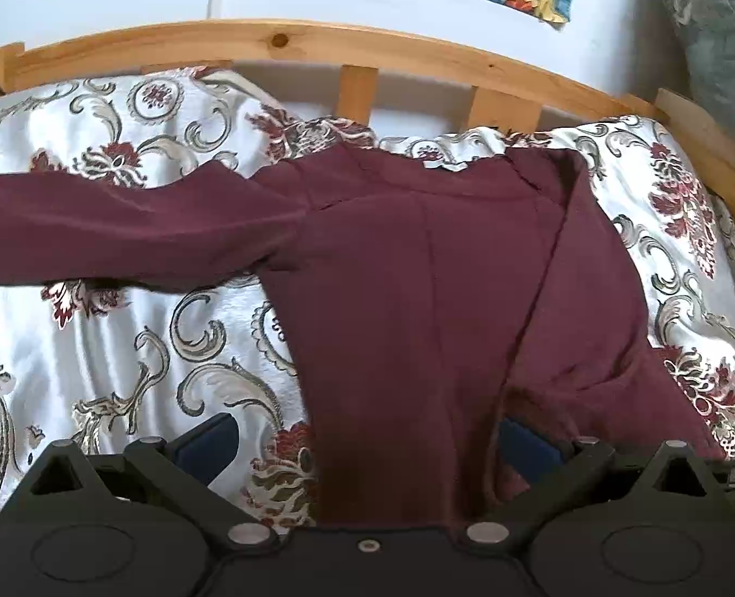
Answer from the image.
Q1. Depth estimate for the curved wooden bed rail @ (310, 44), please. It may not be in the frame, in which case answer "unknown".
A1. 42 cm

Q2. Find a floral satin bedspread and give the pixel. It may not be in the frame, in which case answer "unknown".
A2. (92, 356)

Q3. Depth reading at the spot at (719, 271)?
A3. 39 cm

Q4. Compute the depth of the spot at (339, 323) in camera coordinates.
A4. 29 cm

